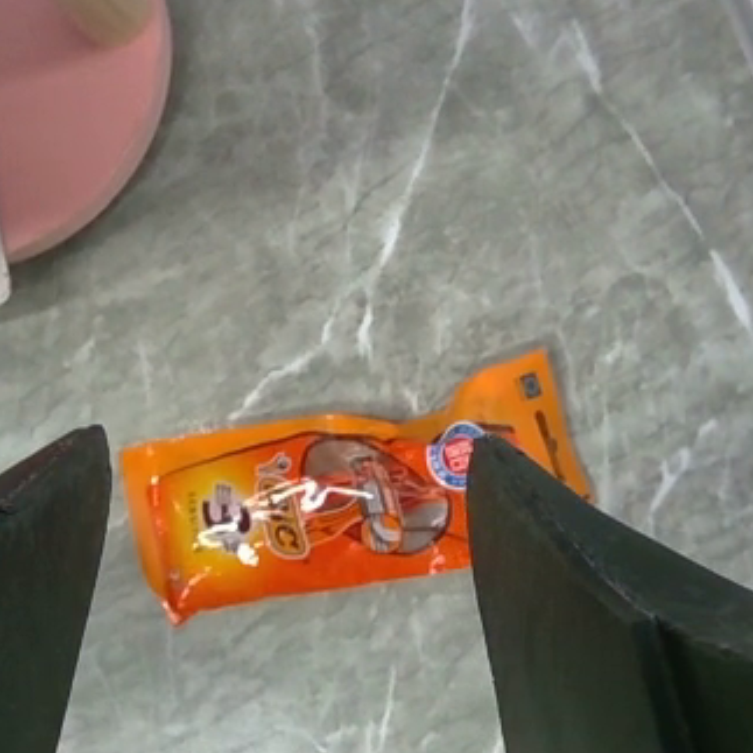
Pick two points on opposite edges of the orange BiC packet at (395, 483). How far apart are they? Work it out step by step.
Physical size ≈ 17.3 cm
Opposite edges: (138, 544), (569, 443)
Apparent size = √((569 − 138)² + (544 − 443)²) = 443 px
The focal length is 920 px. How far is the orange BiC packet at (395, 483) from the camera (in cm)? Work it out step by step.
Depth = focal length × physical size ÷ apparent size = 920 × 17.3 ÷ 443 = 35.9 cm
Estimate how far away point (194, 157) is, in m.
0.40
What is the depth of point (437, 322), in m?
0.37
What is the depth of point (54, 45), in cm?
38.4
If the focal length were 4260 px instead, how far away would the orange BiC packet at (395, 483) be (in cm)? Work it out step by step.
Depth = focal length × physical size ÷ apparent size = 4260 × 17.3 ÷ 443 = 166.4 cm
